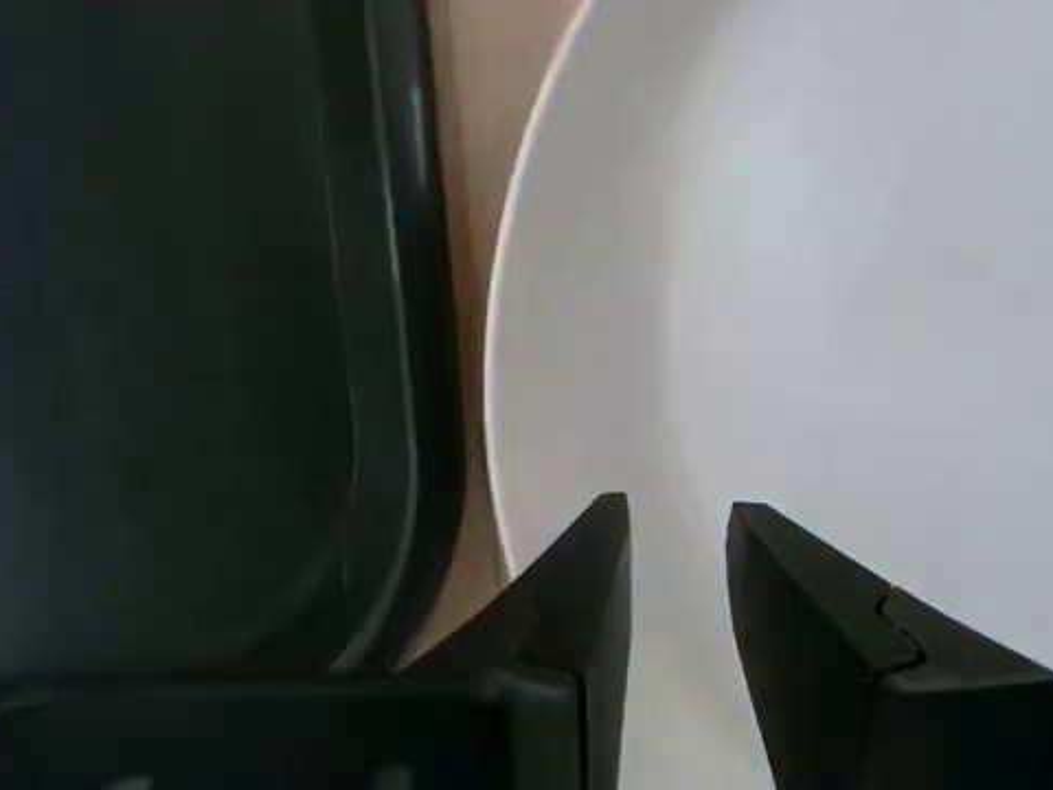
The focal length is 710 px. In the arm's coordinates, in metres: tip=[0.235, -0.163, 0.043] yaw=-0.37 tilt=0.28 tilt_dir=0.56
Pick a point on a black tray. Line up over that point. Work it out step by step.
Black tray: pixel (187, 450)
Going straight down, the gripper lands at: (620, 456)
Offset right in the image ≈ -0.091 m
Offset up in the image ≈ 0.004 m
Image right, in the arm's axes = (cos(yaw), sin(yaw)) = (cos(-0.37), sin(-0.37)) = (0.932, -0.362)
Image up, in the arm's axes = (-sin(yaw), cos(yaw)) = (0.362, 0.932)
Move = offset right × image right + offset up × image up = -0.091 × (0.932, -0.362) + 0.004 × (0.362, 0.932) = (-0.083, 0.037) m
New position = tip + move = (0.235, -0.163) + (-0.083, 0.037) = (0.152, -0.126) m
Length of the move = √((-0.083)² + 0.037²) = 0.091 m
Lined up to begin with (within 0.02 m)? 0.091 ≥ 0.02, so no
